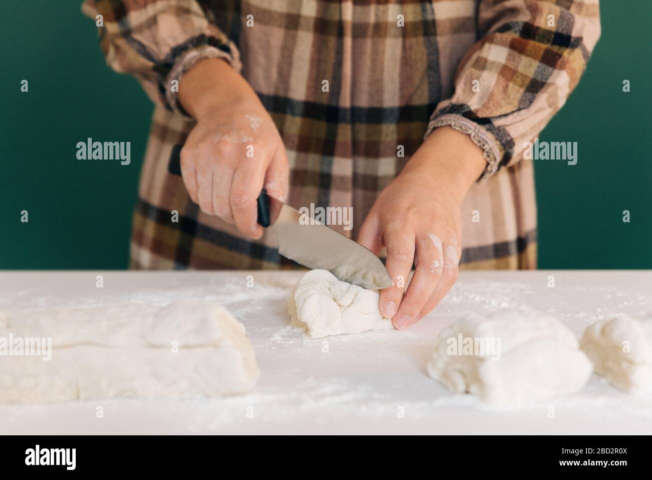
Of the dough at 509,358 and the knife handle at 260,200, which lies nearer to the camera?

The dough is closer.

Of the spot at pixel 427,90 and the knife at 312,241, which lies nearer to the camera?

The knife at 312,241 is closer.

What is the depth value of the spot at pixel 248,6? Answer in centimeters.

Close to 104.6 cm.

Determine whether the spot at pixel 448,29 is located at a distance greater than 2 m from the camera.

Nope

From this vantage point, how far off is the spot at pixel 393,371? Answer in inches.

About 30.2 in.

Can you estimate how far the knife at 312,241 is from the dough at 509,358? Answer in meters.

About 0.232 m, straight-line.

